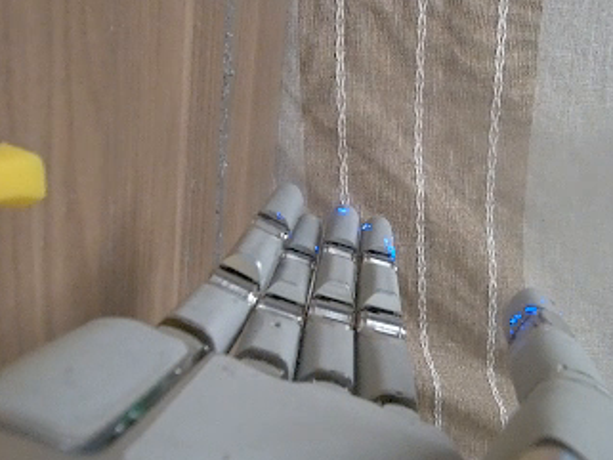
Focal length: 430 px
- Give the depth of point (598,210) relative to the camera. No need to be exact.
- 552 mm
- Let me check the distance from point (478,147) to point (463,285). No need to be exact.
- 175 mm
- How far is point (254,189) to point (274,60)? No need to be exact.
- 144 mm
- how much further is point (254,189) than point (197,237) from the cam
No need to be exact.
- 158 mm
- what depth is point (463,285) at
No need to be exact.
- 578 mm
